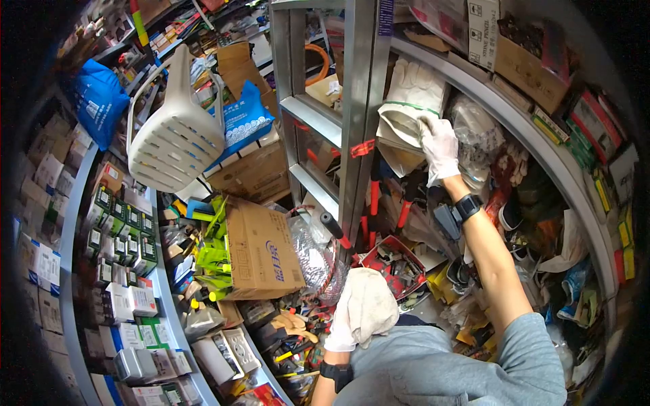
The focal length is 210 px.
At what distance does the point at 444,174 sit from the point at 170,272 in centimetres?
108.9

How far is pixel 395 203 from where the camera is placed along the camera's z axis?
1.098 metres

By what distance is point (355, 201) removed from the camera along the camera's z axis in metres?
0.717

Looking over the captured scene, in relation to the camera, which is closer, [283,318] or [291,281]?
[291,281]

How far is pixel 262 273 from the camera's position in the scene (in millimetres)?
759

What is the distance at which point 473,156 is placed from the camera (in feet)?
1.323

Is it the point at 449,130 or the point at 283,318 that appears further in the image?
the point at 283,318

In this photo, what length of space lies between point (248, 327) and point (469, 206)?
112.8 cm

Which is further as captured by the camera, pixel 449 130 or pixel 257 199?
pixel 257 199

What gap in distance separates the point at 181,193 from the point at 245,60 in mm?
1299

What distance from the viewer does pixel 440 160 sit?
34.0 centimetres

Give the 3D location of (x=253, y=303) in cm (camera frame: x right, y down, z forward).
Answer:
(-39.5, 47.7, 93.2)

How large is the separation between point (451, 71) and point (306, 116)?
42.2 cm

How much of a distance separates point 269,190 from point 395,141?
74.8 cm

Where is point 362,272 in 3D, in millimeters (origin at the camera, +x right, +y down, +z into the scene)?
(68, 131, 419)

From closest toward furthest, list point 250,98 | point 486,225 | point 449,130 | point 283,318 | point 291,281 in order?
point 486,225
point 449,130
point 250,98
point 291,281
point 283,318

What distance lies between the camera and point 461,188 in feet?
1.056

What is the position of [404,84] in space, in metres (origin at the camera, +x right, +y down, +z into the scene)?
(0.177, -0.301, 0.410)

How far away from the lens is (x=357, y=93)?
14.93 inches

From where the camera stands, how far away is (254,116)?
2.188 ft

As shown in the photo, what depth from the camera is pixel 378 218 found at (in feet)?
3.985

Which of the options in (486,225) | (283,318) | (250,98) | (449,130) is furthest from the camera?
(283,318)

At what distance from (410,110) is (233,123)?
0.616 metres
